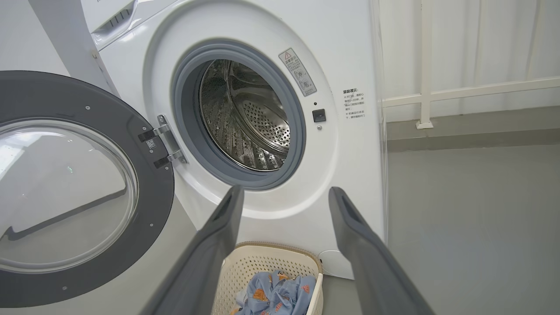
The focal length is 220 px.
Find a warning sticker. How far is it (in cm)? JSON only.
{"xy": [297, 72], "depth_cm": 34.6}
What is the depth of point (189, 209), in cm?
66.2
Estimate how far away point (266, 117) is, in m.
0.758
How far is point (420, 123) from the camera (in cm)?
100.1
